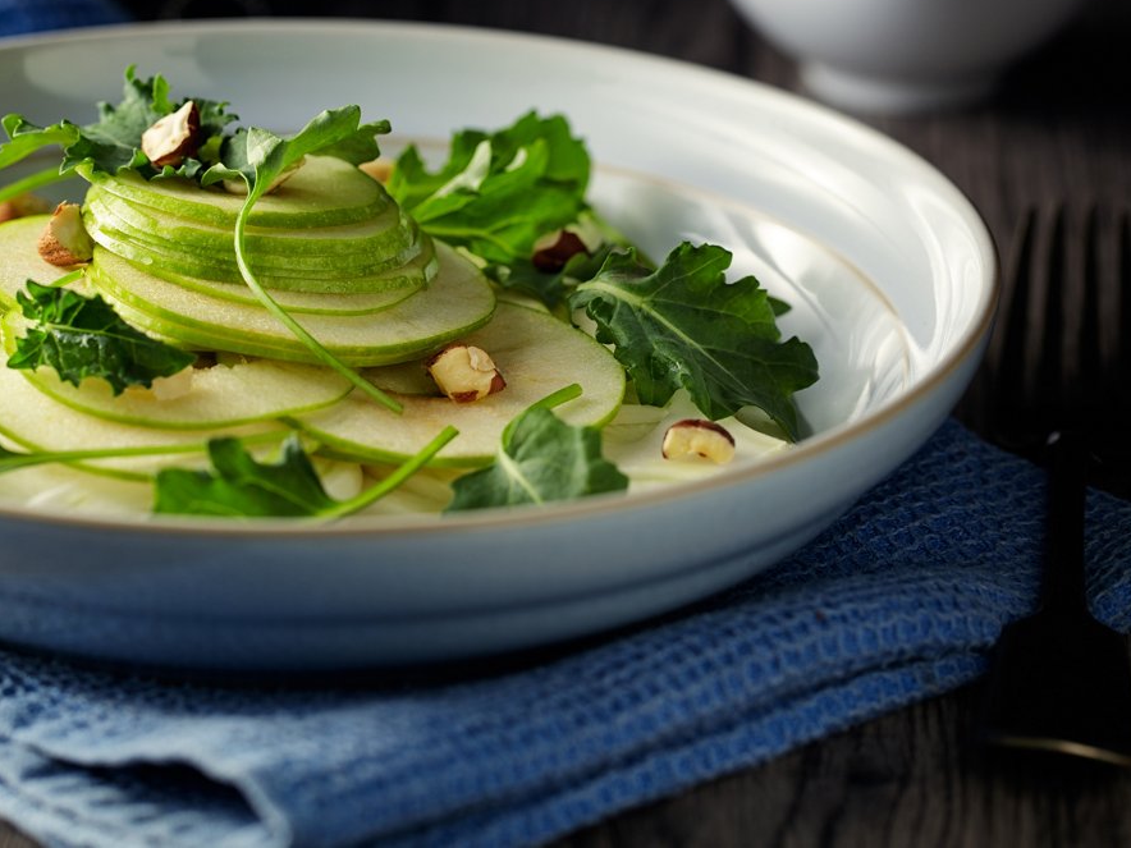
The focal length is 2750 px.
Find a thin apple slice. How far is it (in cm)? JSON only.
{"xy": [273, 339], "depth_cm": 42.8}
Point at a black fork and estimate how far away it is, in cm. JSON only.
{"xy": [1075, 454], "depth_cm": 47.5}
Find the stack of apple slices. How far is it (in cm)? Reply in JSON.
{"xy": [291, 259], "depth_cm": 43.9}
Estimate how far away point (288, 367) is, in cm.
43.2
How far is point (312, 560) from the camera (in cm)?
37.6
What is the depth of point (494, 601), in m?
0.39
